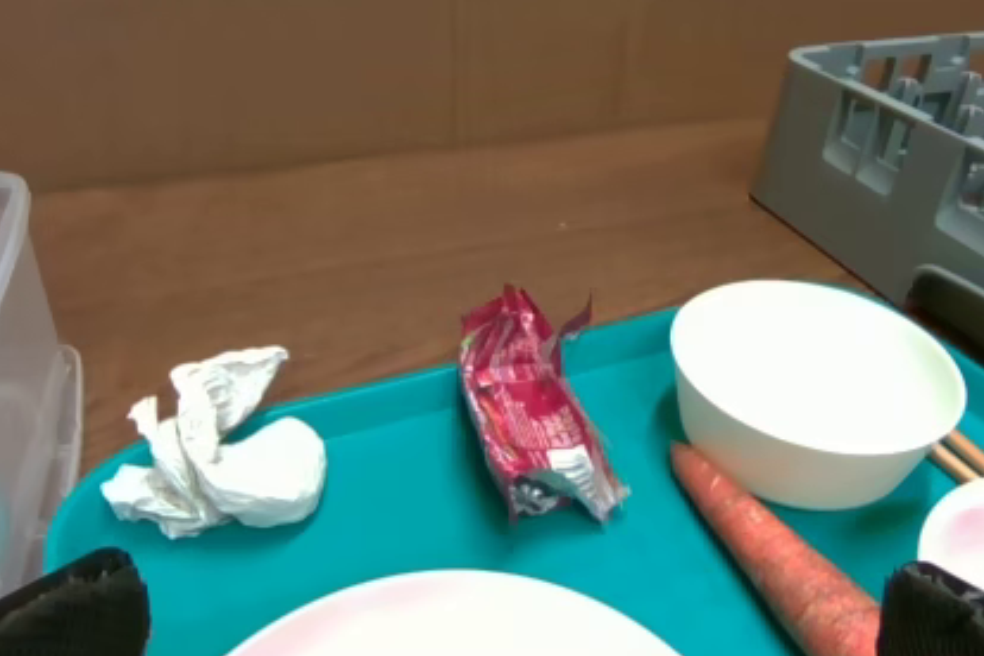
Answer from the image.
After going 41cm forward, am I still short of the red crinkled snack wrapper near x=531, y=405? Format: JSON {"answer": false}
